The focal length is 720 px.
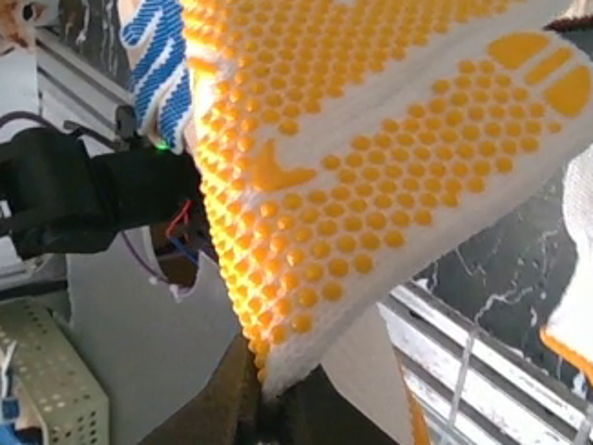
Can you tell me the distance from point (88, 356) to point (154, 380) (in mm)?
182

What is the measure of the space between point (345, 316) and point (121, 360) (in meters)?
0.719

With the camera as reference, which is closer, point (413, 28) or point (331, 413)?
point (331, 413)

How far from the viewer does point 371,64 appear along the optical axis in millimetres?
120

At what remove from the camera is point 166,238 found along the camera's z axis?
62.4 centimetres

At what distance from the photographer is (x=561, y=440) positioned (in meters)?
0.345

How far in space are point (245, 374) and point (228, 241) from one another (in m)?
0.022

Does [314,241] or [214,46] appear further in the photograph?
[214,46]

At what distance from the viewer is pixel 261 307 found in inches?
4.32

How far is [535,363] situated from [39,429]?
63.9 centimetres

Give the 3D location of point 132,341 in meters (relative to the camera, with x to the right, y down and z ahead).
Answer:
(-0.173, 0.126, 0.748)

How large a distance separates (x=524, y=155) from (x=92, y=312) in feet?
2.542

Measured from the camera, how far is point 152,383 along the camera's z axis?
0.730 meters

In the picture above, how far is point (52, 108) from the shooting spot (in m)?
0.795

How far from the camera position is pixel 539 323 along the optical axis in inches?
13.43

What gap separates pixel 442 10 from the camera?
0.125 metres

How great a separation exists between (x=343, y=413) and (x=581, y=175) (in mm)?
233

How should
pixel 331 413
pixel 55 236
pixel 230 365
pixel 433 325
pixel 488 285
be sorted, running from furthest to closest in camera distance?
pixel 55 236 → pixel 433 325 → pixel 488 285 → pixel 230 365 → pixel 331 413

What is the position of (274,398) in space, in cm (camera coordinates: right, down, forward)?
(-0.3, 2.7, 10.7)

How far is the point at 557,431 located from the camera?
345 millimetres

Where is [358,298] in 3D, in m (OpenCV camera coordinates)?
(0.009, 0.011, 0.107)

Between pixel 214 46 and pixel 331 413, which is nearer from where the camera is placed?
pixel 331 413

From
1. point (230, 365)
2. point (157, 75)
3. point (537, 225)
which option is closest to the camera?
point (230, 365)
